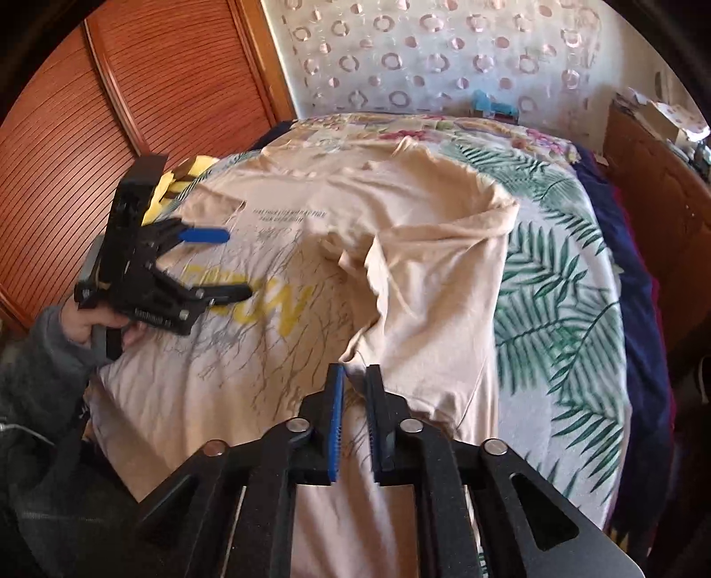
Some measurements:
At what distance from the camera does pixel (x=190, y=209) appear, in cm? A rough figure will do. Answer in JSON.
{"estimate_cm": 38}

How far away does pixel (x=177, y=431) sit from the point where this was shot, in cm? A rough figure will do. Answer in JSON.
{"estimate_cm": 16}

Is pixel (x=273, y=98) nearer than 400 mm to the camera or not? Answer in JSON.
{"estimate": false}

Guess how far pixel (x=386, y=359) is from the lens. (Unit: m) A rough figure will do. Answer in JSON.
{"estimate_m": 0.15}

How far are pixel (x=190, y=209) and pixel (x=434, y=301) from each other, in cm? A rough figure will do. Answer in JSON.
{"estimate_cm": 41}

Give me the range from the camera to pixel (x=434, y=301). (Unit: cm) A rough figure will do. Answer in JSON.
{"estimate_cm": 18}

